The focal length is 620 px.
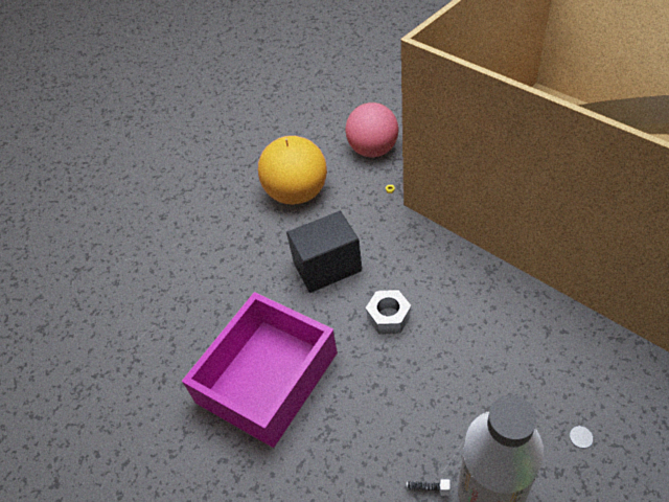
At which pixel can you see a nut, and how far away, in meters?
(389, 302), 0.635 meters

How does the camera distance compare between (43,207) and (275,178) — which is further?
(43,207)

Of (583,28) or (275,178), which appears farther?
(583,28)

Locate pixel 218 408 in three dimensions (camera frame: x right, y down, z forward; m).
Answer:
(-0.103, 0.141, 0.562)

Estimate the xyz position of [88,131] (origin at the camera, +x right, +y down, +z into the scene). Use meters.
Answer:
(-0.342, -0.167, 0.880)

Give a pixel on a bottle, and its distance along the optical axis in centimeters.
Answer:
[501,453], 39.9 centimeters

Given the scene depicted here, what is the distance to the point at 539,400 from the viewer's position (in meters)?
0.562

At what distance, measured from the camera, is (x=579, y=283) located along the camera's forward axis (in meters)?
0.605

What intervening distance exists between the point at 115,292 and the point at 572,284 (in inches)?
19.16

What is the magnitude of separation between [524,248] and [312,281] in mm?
223

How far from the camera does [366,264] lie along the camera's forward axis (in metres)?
0.683

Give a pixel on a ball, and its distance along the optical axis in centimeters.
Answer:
(371,130), 74.1 centimeters

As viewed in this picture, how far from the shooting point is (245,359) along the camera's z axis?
24.33 inches

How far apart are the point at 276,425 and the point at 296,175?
11.09 inches

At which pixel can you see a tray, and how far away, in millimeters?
(262, 368), 609 millimeters

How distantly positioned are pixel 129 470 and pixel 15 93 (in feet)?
2.147

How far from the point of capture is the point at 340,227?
646mm

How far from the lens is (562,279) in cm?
61.9

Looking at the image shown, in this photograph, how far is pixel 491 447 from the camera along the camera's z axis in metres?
0.402

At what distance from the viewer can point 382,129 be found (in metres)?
0.743
